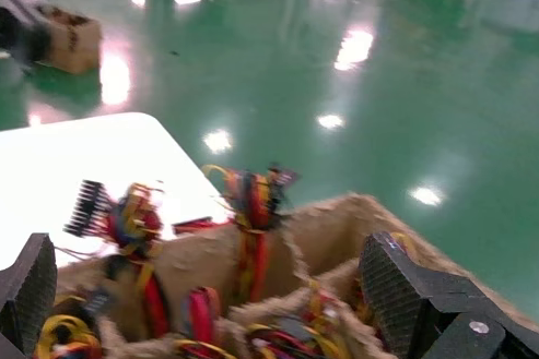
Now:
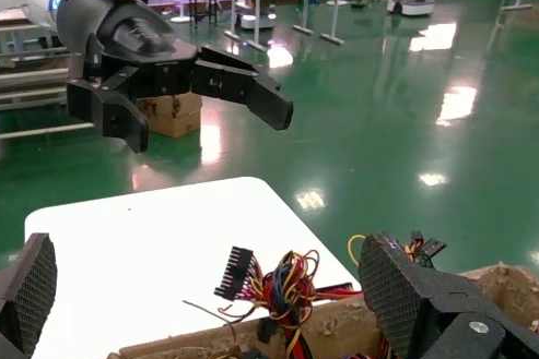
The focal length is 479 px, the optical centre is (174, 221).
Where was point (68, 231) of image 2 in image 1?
out of view
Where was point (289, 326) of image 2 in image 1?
[138, 262]
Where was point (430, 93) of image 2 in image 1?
[329, 36]
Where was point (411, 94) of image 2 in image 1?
[311, 36]
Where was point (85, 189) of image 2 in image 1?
out of view
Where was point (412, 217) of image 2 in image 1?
[306, 157]
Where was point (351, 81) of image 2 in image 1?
[255, 21]
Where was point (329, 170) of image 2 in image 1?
[232, 110]
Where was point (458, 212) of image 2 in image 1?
[347, 152]
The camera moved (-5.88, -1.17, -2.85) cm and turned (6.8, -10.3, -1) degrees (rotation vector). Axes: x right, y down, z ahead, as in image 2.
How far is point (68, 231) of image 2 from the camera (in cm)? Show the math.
Match in image 1: out of view, so can't triangulate
Depth ≈ 101.8 cm
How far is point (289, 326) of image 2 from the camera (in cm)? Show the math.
Match in image 1: (138, 262)
Lens distortion: small
Without the rotation = (138, 262) rotated by (-6.8, 10.3, 1) degrees = (223, 321)
Parallax in x = 223 - 289 = -66 px
Pixels from centre = 223 - 174 = 49 px
Depth = (focal length * move right - pixels from centre * move ahead) / parallax = (479 * (-5.88) - 49 * (-2.85)) / (-66) = (-2816.52 - (-139.65)) / (-66) = -2676.87 / (-66) = 40.6 cm
